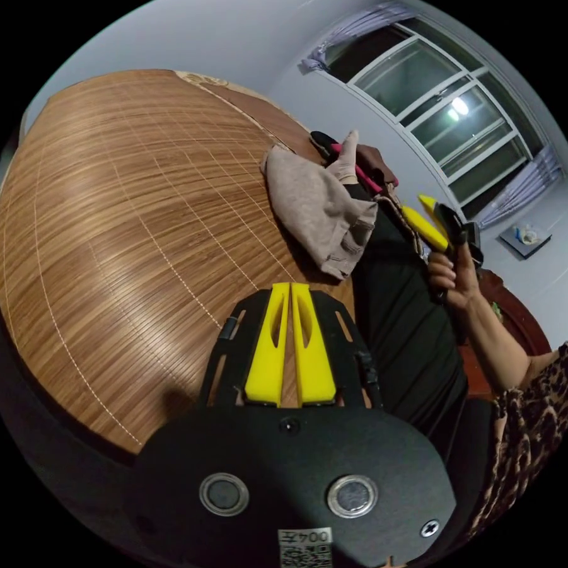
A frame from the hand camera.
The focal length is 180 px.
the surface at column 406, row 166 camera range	67 inches
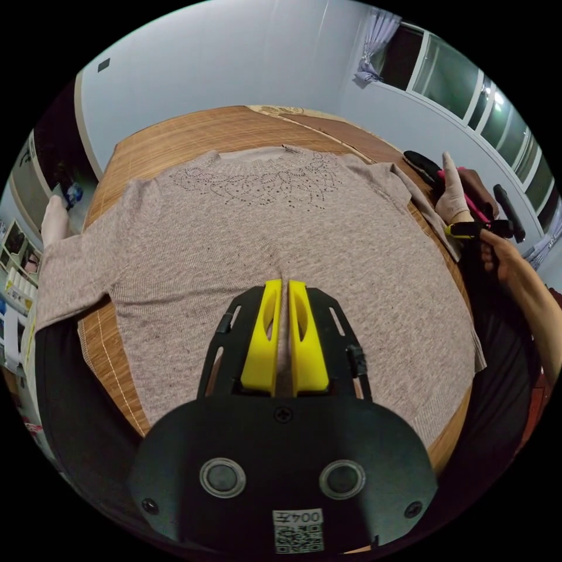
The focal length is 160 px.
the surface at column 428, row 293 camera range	10 inches
